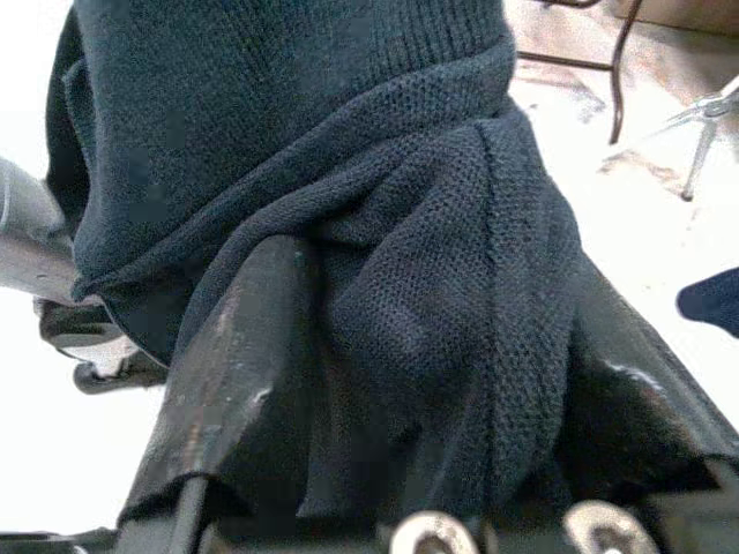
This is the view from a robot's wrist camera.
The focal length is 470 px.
Between the spot at pixel (661, 129) and the knit at (439, 313), which is at greater depth?
Answer:
The spot at pixel (661, 129).
From the spot at pixel (247, 234), how far is the knit at (439, 313)? Roughly is fine. Spell it out.
Answer:
Forty-three millimetres.
Determine the distance from the spot at pixel (370, 286) to the spot at pixel (224, 338). Roughly is fine. Spell it out.
Answer:
Twenty-three millimetres.
What is the depth value of the spot at pixel (370, 286)? Roughly is fine. Spell it out.
Answer:
Seventy-two millimetres.
What distance is the spot at pixel (247, 234) from the camera at? Roughly is fine. Spell it out.
Answer:
Eighty-seven millimetres.
How far does the spot at pixel (120, 302) lie from the point of view of this shot? Roughly is fine. Spell it out.
Answer:
One hundred thirty millimetres.
Let me know the depth of the spot at pixel (395, 401). Roughly is fine. Spell it out.
Answer:
Seventy-three millimetres.
